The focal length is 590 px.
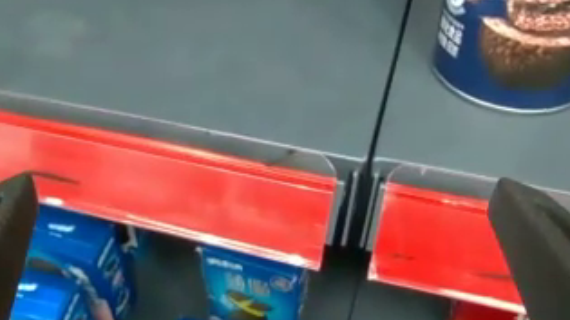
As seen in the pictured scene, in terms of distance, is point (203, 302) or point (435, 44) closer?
point (435, 44)

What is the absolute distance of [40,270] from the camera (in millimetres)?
523

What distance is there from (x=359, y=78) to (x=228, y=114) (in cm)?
6.3

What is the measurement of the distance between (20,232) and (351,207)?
6.22 inches

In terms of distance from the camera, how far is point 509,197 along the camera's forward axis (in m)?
0.120

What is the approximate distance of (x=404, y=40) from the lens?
11.73 inches

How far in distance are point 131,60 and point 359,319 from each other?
41.4cm

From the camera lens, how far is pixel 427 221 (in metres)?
0.235

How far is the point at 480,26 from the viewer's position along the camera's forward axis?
245 millimetres

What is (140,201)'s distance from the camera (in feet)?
0.862

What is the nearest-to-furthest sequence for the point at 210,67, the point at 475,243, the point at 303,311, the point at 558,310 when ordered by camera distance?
the point at 558,310
the point at 475,243
the point at 210,67
the point at 303,311

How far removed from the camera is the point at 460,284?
0.241 m

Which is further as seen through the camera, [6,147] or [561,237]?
[6,147]

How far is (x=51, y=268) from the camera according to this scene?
52.8 centimetres

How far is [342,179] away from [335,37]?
0.091 m

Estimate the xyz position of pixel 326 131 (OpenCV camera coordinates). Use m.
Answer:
(0.017, -0.012, 0.253)

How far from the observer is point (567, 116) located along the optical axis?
0.258 m

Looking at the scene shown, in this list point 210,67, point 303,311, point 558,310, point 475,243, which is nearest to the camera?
point 558,310

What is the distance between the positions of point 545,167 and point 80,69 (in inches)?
8.26

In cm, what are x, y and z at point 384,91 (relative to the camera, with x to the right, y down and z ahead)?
(4.3, -3.0, 27.2)

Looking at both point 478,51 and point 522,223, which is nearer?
point 522,223

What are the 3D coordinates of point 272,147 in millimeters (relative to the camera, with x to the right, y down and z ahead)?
(-6, -5, 247)

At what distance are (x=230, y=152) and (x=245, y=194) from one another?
0.063 ft
